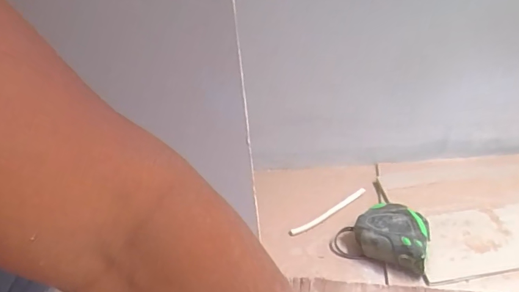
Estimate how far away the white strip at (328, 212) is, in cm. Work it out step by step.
Endpoints: (290, 235), (365, 190)
Real size ≈ 12.9 cm
Apparent size = √((365 − 290)² + (235 − 190)²) = 87 px
Focal length ≈ 420 px
Distance = focal length × real size ÷ apparent size = 420 × 12.9 ÷ 87 = 62.3 cm
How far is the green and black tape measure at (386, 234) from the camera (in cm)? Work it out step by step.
Endpoints: (335, 235), (425, 256)
Real size ≈ 12.2 cm
Apparent size = √((425 − 335)² + (256 − 235)²) = 92 px
Distance = focal length × real size ÷ apparent size = 420 × 12.2 ÷ 92 = 55.7 cm
